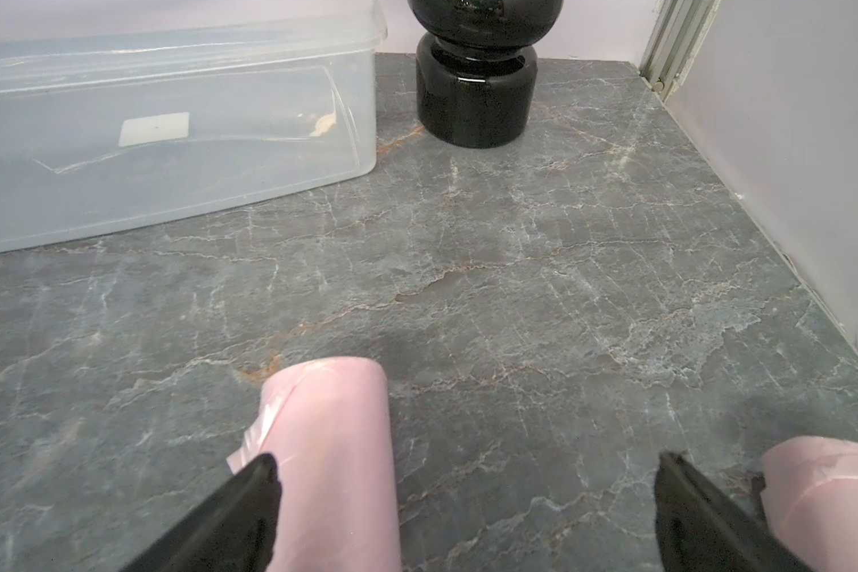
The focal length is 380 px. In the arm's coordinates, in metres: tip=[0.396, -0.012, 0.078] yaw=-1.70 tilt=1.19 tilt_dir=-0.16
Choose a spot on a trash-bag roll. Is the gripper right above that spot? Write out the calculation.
Trash-bag roll: at (335, 461)
Spot straight below the gripper: (450, 530)
Error right in the image ≈ -0.039 m
Error up in the image ≈ 0.010 m
Image right, in the arm's axes = (cos(yaw), sin(yaw)) = (cos(-1.70), sin(-1.70)) = (-0.129, -0.992)
Image up, in the arm's axes = (-sin(yaw), cos(yaw)) = (0.992, -0.129)
Move = error right · image right + error up · image up = -0.039 · (-0.129, -0.992) + 0.010 · (0.992, -0.129) = (0.015, 0.037) m
New position = tip + move = (0.396, -0.012) + (0.015, 0.037) = (0.411, 0.025) m
Length of the move = √(0.015² + 0.037²) = 0.040 m
Lined up (within 0.02 m)? 0.040 ≥ 0.02, so no
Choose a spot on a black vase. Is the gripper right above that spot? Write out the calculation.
Black vase: at (477, 47)
Spot straight below the gripper: (450, 530)
Error right in the image ≈ 0.007 m
Error up in the image ≈ 0.228 m
Image right, in the arm's axes = (cos(yaw), sin(yaw)) = (cos(-1.70), sin(-1.70)) = (-0.129, -0.992)
Image up, in the arm's axes = (-sin(yaw), cos(yaw)) = (0.992, -0.129)
Move = error right · image right + error up · image up = 0.007 · (-0.129, -0.992) + 0.228 · (0.992, -0.129) = (0.225, -0.036) m
New position = tip + move = (0.396, -0.012) + (0.225, -0.036) = (0.621, -0.048) m
Length of the move = √(0.225² + (-0.036)²) = 0.228 m
Lined up (within 0.02 m)? 0.228 ≥ 0.02, so no
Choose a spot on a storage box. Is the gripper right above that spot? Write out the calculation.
Storage box: at (151, 195)
Spot straight below the gripper: (450, 530)
Error right in the image ≈ -0.168 m
Error up in the image ≈ 0.136 m
Image right, in the arm's axes = (cos(yaw), sin(yaw)) = (cos(-1.70), sin(-1.70)) = (-0.129, -0.992)
Image up, in the arm's axes = (-sin(yaw), cos(yaw)) = (0.992, -0.129)
Move = error right · image right + error up · image up = -0.168 · (-0.129, -0.992) + 0.136 · (0.992, -0.129) = (0.157, 0.149) m
New position = tip + move = (0.396, -0.012) + (0.157, 0.149) = (0.553, 0.137) m
Length of the move = √(0.157² + 0.149²) = 0.216 m
Lined up (within 0.02 m)? 0.216 ≥ 0.02, so no
